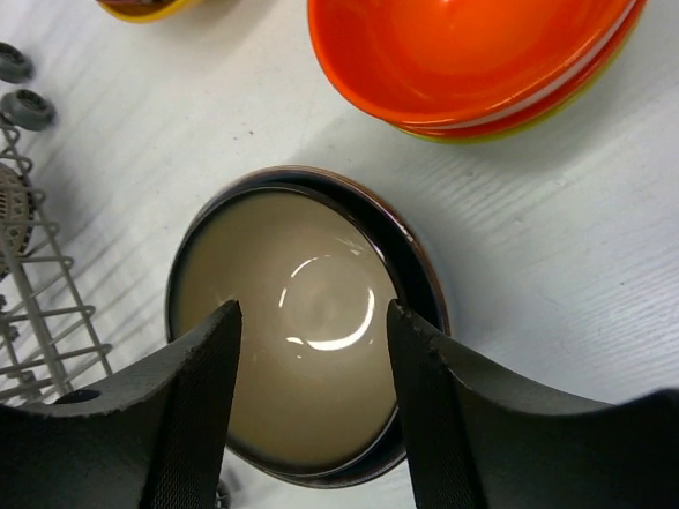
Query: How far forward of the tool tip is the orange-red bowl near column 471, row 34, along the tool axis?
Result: 90 mm
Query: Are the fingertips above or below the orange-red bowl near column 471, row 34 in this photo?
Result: below
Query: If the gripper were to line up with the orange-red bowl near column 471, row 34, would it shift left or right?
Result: right
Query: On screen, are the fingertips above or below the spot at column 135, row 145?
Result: below
